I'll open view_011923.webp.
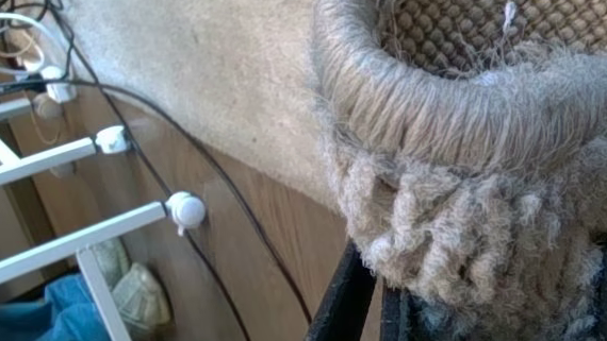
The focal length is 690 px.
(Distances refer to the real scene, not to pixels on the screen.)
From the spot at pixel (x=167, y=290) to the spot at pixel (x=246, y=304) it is 18.5 in.
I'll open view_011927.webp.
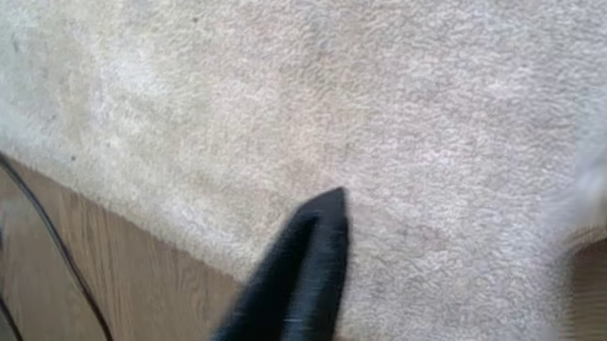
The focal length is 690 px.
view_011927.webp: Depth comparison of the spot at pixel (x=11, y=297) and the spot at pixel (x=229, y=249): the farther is the spot at pixel (x=11, y=297).
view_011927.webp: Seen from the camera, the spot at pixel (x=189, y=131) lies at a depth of 23.0 in.
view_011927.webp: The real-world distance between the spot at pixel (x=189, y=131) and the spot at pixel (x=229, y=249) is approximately 3.9 in.
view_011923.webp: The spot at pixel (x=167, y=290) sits 56.0 in from the camera.
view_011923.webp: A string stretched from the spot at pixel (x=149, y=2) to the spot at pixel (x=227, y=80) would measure 6.8 in.
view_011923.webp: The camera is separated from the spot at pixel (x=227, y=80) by 27.4 in.
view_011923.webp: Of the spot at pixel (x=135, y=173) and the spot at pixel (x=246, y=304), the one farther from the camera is the spot at pixel (x=135, y=173).
